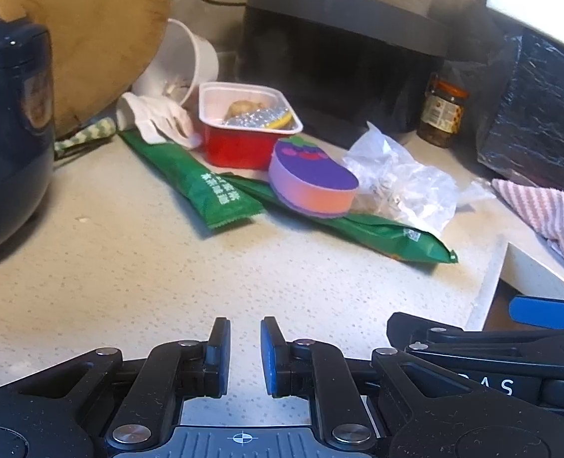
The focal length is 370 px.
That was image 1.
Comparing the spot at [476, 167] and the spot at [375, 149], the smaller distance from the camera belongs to the spot at [375, 149].
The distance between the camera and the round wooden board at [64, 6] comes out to 32.2 centimeters.
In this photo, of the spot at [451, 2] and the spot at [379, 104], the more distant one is the spot at [451, 2].
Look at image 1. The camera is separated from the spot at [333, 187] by 31.9 centimeters.
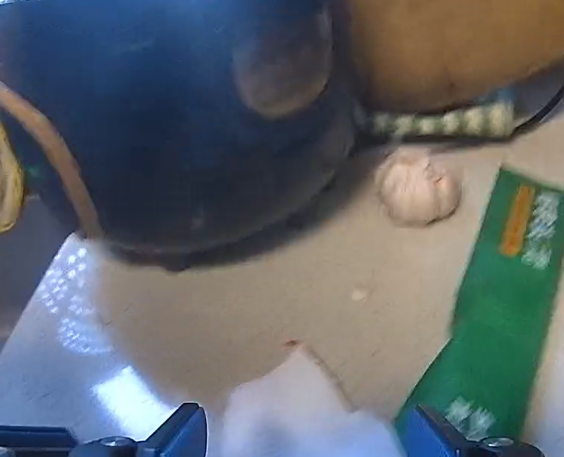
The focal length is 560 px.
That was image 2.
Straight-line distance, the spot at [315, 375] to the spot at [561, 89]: 31.9 centimeters.
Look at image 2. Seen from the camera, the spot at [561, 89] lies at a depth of 40.7 centimeters.
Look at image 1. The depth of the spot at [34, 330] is 20.5 centimeters.
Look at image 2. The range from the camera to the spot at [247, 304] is 31.7 centimeters.
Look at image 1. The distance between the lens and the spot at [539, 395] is 10.2 centimeters.
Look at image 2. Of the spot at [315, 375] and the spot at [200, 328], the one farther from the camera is the spot at [200, 328].
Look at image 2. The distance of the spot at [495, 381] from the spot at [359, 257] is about 12.6 centimeters.
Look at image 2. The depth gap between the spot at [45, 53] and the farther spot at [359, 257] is 9.8 centimeters.
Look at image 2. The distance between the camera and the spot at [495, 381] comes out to 22.5 centimeters.
